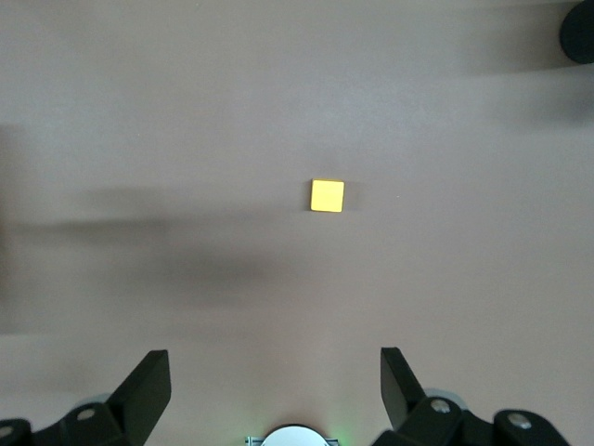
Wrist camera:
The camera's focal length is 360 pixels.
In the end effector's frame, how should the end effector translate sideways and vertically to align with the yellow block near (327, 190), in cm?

6.0 cm to the right, 6.5 cm up

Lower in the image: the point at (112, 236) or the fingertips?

the fingertips

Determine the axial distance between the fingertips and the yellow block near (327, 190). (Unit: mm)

427 mm

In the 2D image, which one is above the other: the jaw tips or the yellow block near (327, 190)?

the yellow block near (327, 190)

